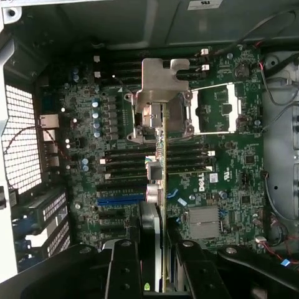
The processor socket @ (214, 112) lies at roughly thirty-five centimetres from the camera.
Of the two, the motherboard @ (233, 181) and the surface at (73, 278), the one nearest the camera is the surface at (73, 278).
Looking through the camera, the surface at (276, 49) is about thirty-six centimetres away.
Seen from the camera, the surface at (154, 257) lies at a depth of thirteen centimetres.
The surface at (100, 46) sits thirty-two centimetres from the camera.
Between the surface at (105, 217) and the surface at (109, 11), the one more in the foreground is the surface at (109, 11).
